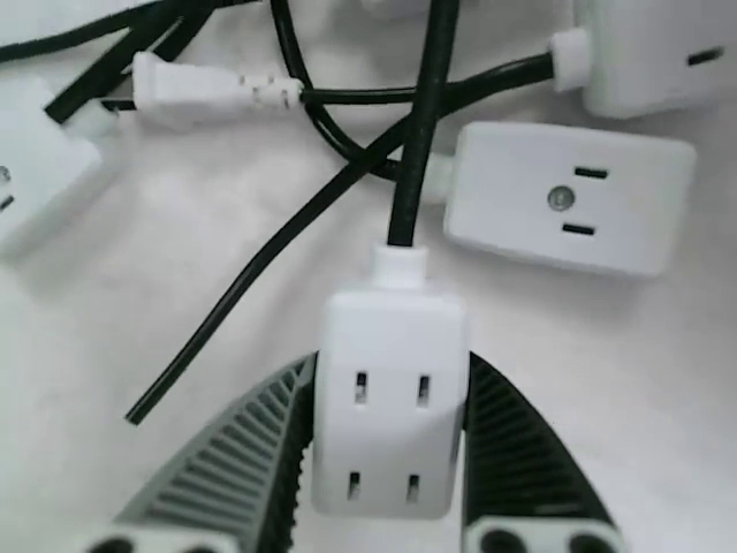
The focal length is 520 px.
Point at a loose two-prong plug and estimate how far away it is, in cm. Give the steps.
Position in the image: (202, 86)
Edges: (132, 85), (286, 113)
Apparent span = sqrt((286 - 132)^2 + (113 - 85)^2) = 157 px
True span ≈ 3.8 cm
Distance = focal length * true span / apparent span = 520 * 3.8 / 157 = 12.6 cm
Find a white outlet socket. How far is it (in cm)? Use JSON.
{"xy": [390, 427], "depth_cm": 10.4}
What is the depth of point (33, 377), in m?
0.173
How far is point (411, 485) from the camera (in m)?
0.108
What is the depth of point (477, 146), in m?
0.118
